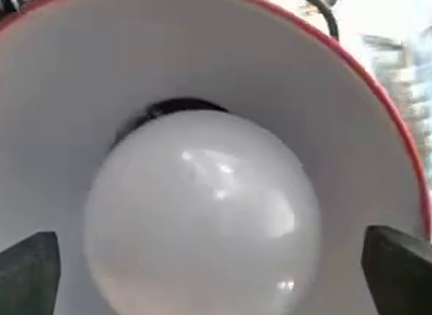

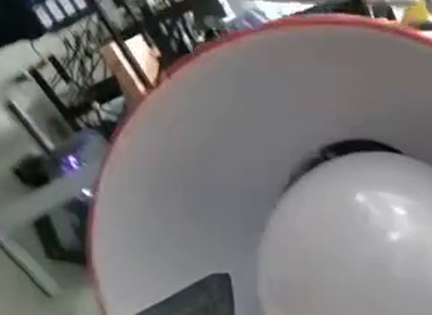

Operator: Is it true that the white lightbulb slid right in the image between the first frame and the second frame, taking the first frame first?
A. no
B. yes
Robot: B
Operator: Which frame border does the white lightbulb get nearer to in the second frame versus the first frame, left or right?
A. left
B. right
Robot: B
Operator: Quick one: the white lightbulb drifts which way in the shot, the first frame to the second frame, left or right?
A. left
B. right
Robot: B
